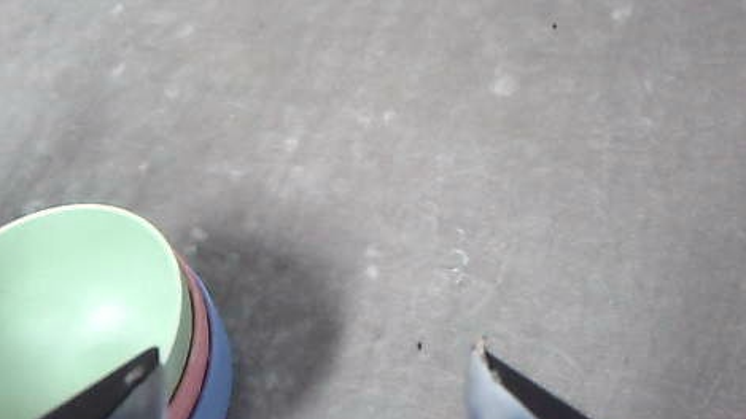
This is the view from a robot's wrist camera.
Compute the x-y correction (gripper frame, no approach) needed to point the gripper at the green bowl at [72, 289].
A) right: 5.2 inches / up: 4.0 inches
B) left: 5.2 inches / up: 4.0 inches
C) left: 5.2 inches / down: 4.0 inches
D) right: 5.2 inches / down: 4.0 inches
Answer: C) left: 5.2 inches / down: 4.0 inches
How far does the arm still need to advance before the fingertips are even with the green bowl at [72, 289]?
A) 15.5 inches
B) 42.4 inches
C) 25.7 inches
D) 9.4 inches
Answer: D) 9.4 inches
